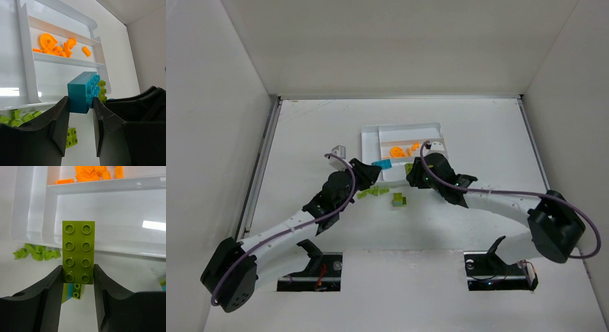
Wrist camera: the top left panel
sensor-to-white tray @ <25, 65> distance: 27.7 cm
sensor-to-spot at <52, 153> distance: 7.2 cm
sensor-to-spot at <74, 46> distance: 41.0 cm
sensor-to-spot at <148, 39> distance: 75.6 cm
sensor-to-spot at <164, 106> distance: 21.1 cm
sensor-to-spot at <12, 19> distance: 28.8 cm
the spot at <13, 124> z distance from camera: 23.2 cm
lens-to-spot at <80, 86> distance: 13.3 cm
